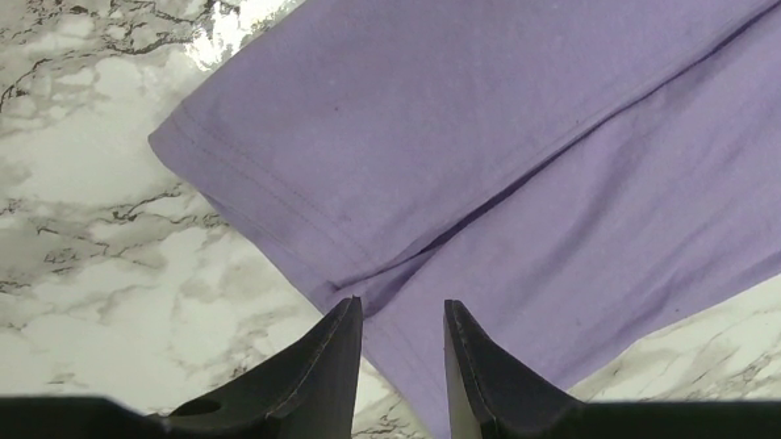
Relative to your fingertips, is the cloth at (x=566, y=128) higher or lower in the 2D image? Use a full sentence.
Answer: The cloth at (x=566, y=128) is higher in the 2D image.
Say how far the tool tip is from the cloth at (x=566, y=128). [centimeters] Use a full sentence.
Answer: From the fingertips, the distance to the cloth comes to 11.5 centimeters.
